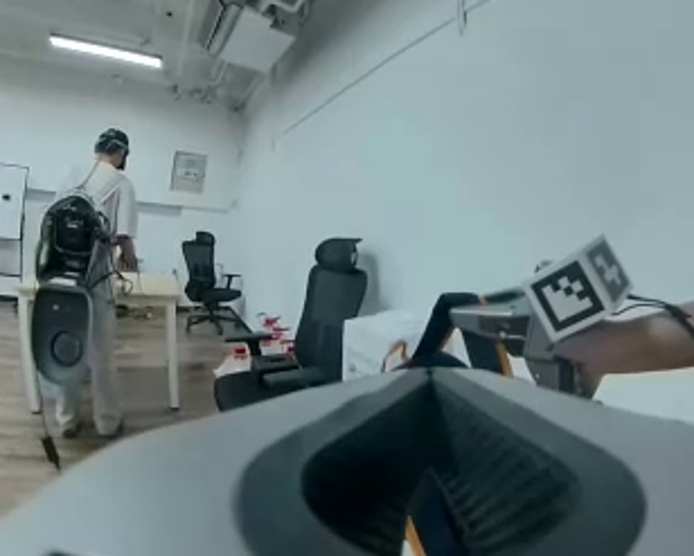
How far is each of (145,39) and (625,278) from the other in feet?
16.094

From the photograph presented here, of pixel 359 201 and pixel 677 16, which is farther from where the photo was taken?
pixel 359 201

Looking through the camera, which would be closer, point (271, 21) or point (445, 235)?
point (445, 235)

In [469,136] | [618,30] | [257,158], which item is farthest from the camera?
[257,158]

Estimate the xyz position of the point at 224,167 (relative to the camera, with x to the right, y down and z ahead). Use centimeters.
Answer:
(-191.2, -160.7, 499.8)

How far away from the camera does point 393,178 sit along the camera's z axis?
1567 millimetres

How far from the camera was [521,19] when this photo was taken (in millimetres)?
854

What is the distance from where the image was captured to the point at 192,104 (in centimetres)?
454.7

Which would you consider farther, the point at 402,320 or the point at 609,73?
the point at 402,320

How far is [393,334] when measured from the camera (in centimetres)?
116.4

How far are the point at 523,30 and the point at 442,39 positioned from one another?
449 mm

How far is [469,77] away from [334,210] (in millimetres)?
1212

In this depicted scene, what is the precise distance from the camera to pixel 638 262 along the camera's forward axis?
647 millimetres

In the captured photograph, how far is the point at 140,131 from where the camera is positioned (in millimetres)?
4282

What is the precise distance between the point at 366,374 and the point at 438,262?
1.652 feet

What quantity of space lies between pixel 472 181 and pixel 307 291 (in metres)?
1.099

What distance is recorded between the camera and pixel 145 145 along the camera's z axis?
14.294 feet

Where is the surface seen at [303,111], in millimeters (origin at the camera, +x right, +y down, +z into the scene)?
(-414, -1384, 2678)

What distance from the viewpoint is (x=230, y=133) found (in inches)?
194.48

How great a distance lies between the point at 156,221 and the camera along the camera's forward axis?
15.366ft

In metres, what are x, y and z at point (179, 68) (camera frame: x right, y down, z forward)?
(-2.148, -2.394, 3.543)

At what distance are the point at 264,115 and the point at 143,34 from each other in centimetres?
185.2

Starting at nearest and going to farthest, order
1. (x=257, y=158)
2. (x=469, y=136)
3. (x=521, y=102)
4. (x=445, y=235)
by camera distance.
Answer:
(x=521, y=102) < (x=469, y=136) < (x=445, y=235) < (x=257, y=158)
